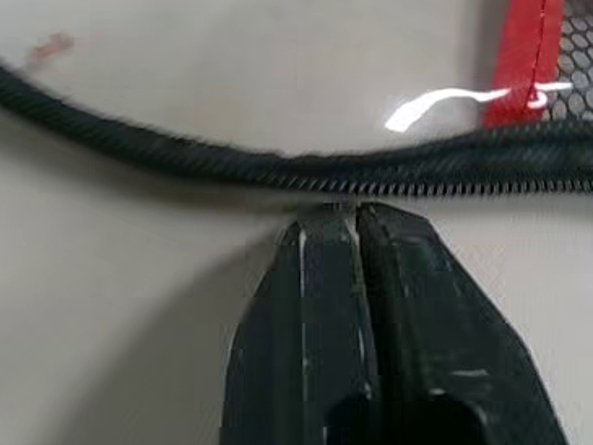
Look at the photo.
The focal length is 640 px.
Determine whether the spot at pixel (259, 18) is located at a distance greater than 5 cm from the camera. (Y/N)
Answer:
Y
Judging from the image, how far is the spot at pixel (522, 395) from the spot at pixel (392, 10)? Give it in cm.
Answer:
Approximately 8.6 cm.
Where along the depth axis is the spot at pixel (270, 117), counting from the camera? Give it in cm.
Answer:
11.3 cm or so.
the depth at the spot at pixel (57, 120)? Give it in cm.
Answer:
9.9 cm.
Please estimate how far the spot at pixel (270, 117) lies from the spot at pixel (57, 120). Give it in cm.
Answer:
Straight line: 3.6 cm.
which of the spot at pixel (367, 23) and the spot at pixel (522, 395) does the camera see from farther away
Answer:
The spot at pixel (367, 23), by depth.
